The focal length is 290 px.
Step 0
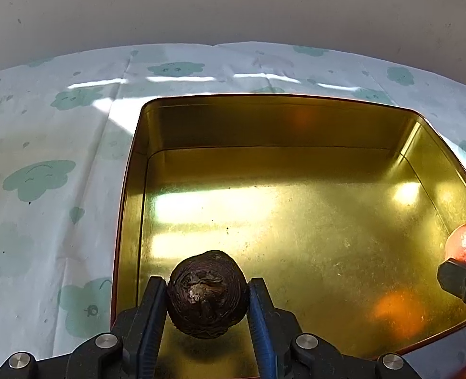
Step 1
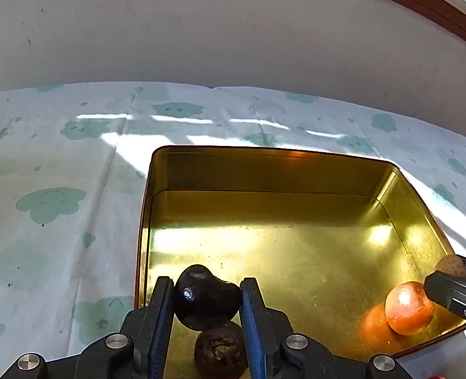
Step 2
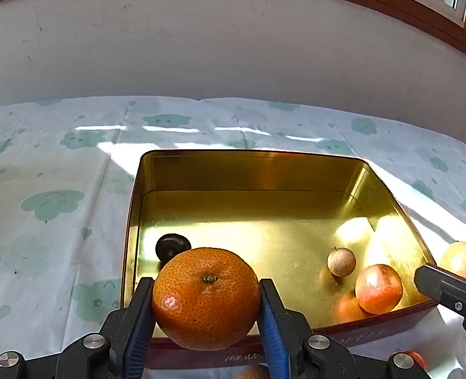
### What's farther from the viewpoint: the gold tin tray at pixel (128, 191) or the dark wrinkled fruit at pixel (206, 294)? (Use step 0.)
the gold tin tray

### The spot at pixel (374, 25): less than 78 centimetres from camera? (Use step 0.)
yes

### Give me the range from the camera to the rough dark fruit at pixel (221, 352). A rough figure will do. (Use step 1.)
roughly 14 centimetres

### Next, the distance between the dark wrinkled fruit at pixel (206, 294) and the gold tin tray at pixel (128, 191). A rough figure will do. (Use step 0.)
roughly 7 centimetres

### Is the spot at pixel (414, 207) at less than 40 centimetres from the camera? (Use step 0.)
yes

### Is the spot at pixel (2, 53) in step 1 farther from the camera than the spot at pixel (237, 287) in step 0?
yes

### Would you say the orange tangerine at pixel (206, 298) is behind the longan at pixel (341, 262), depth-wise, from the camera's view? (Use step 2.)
no

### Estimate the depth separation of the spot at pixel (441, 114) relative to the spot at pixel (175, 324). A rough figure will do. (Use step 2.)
roughly 59 centimetres

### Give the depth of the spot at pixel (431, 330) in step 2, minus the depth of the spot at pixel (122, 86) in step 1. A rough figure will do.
-21 centimetres

